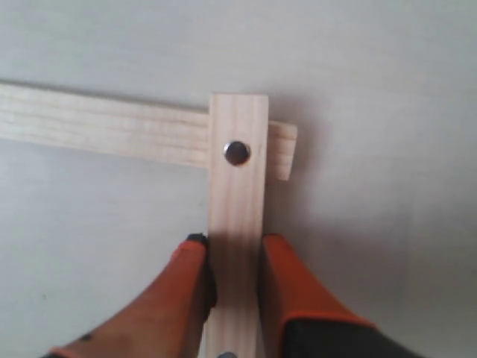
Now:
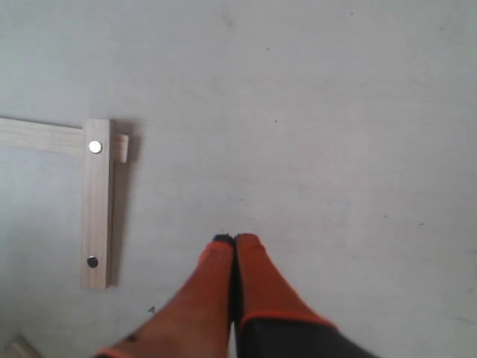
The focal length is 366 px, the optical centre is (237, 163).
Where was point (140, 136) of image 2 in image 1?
[314, 127]
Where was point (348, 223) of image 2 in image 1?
out of view
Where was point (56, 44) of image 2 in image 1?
out of view
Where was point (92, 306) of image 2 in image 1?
out of view
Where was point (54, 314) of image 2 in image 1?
out of view
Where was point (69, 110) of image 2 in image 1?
[170, 73]
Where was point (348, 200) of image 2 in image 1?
out of view
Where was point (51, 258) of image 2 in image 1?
hidden
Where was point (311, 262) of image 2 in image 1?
out of view
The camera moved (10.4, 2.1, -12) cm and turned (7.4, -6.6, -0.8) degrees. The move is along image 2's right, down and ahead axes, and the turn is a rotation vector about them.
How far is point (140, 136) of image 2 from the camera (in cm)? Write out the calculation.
In image 1: (314, 127)
Lens distortion: small
Without the rotation = (314, 127) rotated by (-7.4, 6.6, 0.8) degrees = (359, 175)
Parallax in x = 359 - 140 = 219 px
Pixels from centre = 359 - 237 = 122 px
Depth = (focal length × move right - pixels from centre × move ahead) / parallax = (366 × 10.4 - 122 × (-12)) / 219 = (3806.4 - (-1464)) / 219 = 5270.4 / 219 = 24.1 cm
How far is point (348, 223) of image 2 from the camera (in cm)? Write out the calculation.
In image 1: out of view, so can't triangulate
Estimated depth ≈ 22.8 cm
